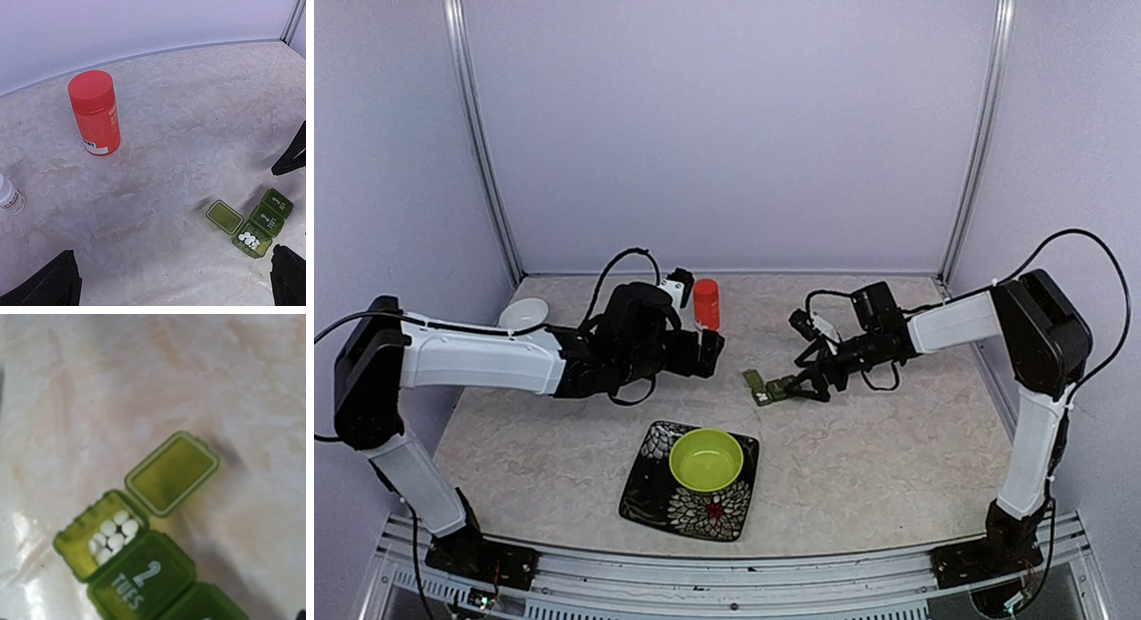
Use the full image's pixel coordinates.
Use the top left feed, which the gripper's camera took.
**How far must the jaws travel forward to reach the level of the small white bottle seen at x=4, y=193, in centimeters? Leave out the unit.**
10.4

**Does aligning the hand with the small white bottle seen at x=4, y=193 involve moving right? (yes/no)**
no

